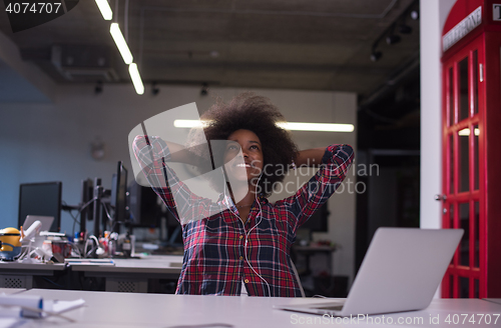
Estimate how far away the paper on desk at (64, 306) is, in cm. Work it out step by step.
Edges: (42, 306), (83, 304)
Physical span ≈ 9.0 cm
Span in pixels = √((83 - 42)² + (306 - 304)²) = 41 px
Focal length ≈ 450 px
Distance from the camera = focal length × physical span / span in pixels = 450 × 9.0 / 41 = 98.8 cm
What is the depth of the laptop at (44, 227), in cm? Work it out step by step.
Edges: (22, 226), (51, 226)
Physical span ≈ 20.2 cm
Span in pixels = 51 - 22 = 29 px
Distance from the camera = focal length × physical span / span in pixels = 450 × 20.2 / 29 = 313.4 cm
